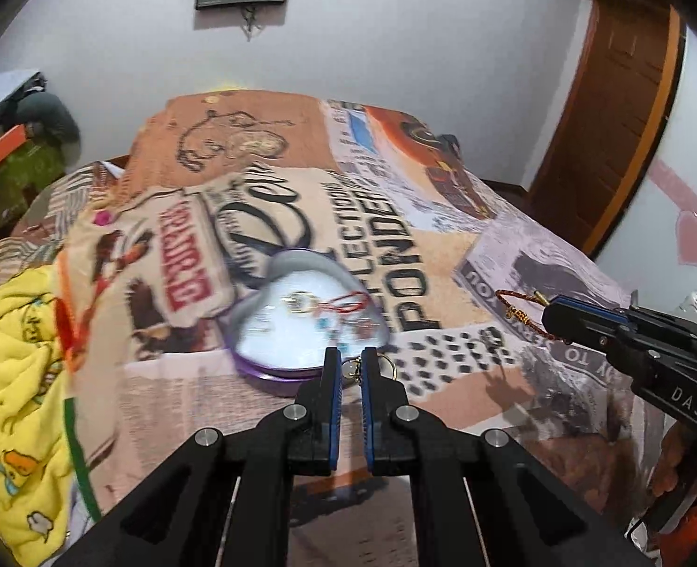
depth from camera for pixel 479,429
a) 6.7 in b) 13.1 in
a) 6.7 in

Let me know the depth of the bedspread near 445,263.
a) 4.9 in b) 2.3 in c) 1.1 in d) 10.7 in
d) 10.7 in

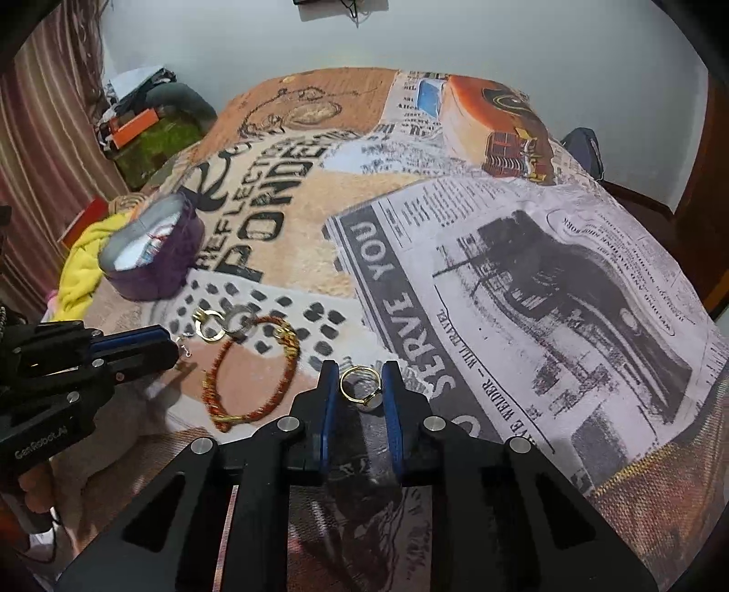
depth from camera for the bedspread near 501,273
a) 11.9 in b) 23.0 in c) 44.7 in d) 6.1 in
d) 6.1 in

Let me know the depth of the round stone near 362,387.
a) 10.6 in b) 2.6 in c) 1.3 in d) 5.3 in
d) 5.3 in

